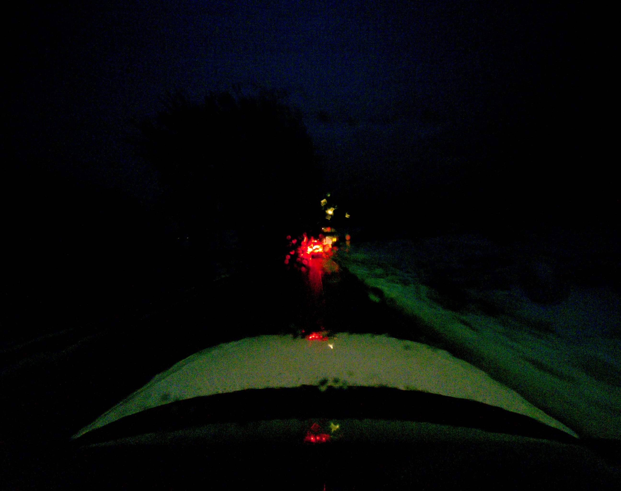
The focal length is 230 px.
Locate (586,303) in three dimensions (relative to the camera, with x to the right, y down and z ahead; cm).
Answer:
(637, 137, 546)

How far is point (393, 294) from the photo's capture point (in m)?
6.23

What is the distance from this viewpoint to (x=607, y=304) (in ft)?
17.4

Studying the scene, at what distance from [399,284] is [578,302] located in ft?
13.4

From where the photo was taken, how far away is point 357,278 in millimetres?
9573

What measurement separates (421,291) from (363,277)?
3149mm

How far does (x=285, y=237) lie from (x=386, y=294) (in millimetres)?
45042

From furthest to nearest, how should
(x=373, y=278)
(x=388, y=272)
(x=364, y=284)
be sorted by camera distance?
(x=388, y=272)
(x=373, y=278)
(x=364, y=284)

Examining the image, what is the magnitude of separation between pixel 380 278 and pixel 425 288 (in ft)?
6.82

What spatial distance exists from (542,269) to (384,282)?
23.2 ft

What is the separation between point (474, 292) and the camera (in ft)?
23.6

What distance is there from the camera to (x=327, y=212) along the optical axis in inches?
1967

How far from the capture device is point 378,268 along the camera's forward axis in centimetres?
1451

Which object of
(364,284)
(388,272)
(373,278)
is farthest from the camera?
(388,272)

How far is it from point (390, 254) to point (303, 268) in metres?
18.7

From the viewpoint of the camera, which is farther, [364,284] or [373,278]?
[373,278]

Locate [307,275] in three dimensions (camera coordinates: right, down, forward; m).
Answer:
(-0.38, 1.47, 11.12)

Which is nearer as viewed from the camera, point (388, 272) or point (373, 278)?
point (373, 278)

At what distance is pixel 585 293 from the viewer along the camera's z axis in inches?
237

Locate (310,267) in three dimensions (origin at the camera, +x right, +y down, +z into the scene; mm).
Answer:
(-296, 1480, 14650)

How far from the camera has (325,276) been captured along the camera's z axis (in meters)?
10.6

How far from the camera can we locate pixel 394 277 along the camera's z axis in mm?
9652
